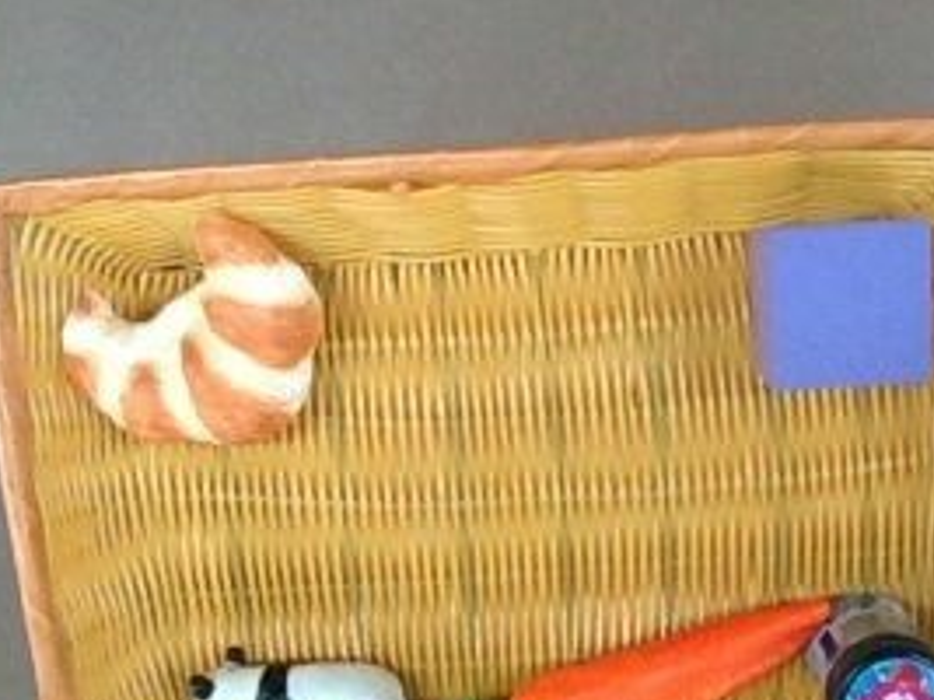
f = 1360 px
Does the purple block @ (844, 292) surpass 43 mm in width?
Yes
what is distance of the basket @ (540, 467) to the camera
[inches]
Depth: 22.6 in.
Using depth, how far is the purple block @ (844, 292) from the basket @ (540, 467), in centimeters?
Best guess: 15.2 cm.
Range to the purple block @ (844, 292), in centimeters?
About 50.5 cm from the camera.
